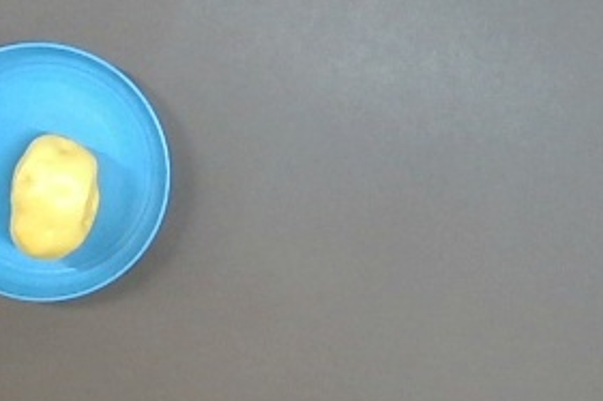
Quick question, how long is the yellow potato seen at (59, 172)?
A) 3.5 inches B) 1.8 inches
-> A) 3.5 inches
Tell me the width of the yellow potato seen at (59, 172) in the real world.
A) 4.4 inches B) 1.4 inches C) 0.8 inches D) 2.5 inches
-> D) 2.5 inches
